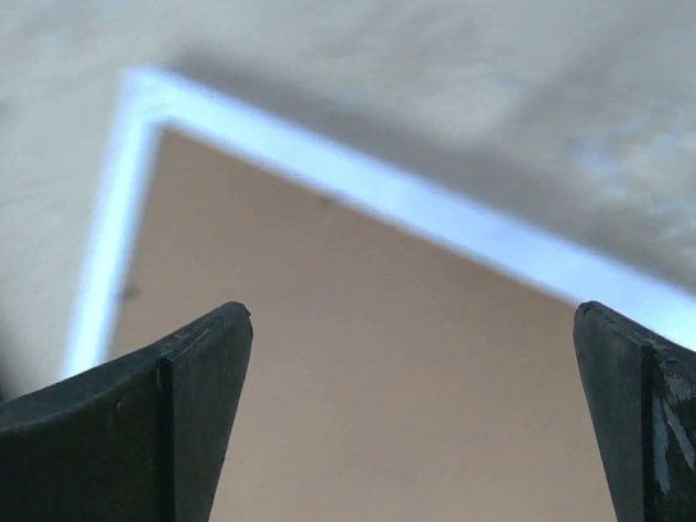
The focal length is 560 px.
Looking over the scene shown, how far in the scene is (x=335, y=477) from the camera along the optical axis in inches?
10.71

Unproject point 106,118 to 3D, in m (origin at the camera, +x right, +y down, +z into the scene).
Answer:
(-0.117, -0.070, 0.287)

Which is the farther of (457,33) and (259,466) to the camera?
(259,466)

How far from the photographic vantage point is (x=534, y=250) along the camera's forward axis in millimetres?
208

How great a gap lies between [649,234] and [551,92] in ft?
0.216

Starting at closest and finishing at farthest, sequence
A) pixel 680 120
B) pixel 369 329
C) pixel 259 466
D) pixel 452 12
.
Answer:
pixel 680 120
pixel 452 12
pixel 369 329
pixel 259 466

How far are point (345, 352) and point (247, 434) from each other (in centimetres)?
7.4

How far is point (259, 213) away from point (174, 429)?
163 mm

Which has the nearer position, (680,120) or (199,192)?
(680,120)

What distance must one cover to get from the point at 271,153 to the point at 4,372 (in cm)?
22.6

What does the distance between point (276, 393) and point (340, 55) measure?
16.0cm

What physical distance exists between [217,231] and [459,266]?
0.386 ft

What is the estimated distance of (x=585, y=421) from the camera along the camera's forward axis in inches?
8.65

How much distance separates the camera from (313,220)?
25.1cm

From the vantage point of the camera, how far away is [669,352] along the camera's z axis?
0.097 metres

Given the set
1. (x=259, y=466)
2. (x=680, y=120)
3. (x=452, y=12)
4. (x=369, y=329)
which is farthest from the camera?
(x=259, y=466)

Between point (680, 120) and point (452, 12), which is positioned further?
point (452, 12)

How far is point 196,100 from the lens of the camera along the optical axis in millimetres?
258

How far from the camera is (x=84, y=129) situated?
29.5 centimetres

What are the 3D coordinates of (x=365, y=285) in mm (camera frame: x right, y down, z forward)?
(9, 11, 248)

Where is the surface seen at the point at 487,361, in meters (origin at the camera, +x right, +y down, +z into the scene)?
(0.060, 0.043, 0.232)

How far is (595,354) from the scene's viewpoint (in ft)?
0.419

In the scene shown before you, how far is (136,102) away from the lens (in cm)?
27.4
